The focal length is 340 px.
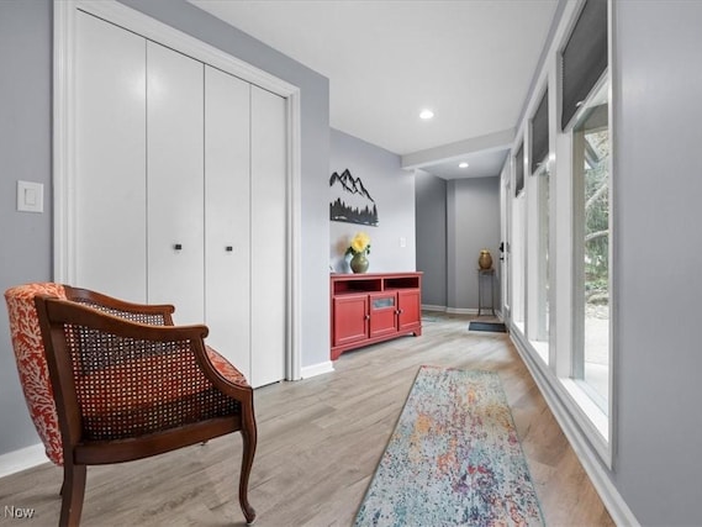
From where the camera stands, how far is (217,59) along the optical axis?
2085 millimetres

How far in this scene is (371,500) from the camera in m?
1.18

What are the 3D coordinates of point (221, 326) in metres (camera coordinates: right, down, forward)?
(-0.80, 0.39, 2.15)

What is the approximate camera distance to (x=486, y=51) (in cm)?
236

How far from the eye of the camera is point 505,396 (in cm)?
211

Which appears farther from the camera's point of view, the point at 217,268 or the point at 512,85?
the point at 512,85

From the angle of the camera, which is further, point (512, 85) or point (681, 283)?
point (512, 85)

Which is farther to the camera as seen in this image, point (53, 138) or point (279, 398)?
point (279, 398)

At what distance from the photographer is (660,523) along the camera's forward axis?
2.75 ft

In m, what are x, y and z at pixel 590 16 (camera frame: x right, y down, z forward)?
(1.06, -1.09, 1.48)

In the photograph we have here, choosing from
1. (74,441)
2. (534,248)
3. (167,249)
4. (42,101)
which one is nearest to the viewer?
(74,441)

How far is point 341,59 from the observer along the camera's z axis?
2.50m

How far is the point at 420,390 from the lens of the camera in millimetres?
2212

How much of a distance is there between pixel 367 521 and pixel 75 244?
1675 mm

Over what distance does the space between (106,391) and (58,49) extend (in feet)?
5.02

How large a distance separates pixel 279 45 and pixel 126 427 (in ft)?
7.82

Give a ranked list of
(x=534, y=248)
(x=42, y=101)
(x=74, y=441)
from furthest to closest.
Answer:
(x=534, y=248)
(x=42, y=101)
(x=74, y=441)

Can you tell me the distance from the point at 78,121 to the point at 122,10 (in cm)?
62

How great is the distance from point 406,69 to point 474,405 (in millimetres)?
2432

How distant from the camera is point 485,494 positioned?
47.3 inches

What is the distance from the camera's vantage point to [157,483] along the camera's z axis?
1319 mm

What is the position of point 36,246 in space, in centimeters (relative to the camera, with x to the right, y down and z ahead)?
(-135, -7, 150)

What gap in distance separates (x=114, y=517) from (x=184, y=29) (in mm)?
2305
